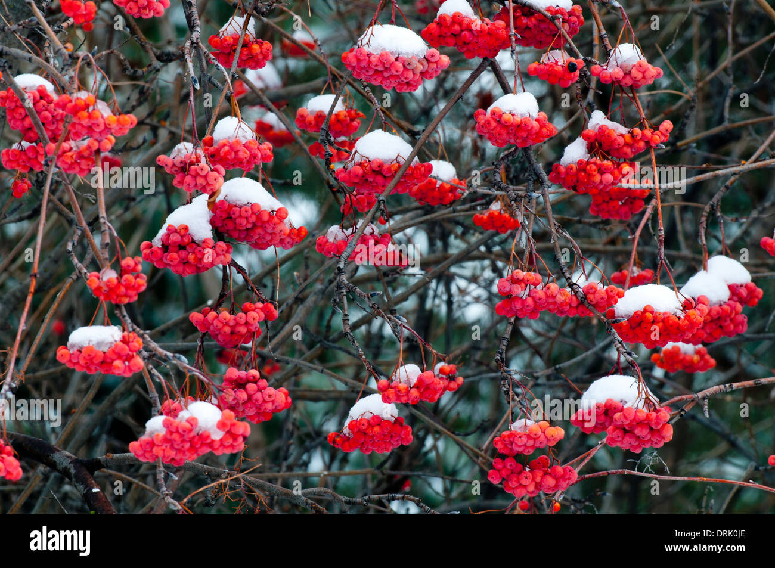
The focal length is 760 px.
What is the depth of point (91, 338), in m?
2.027
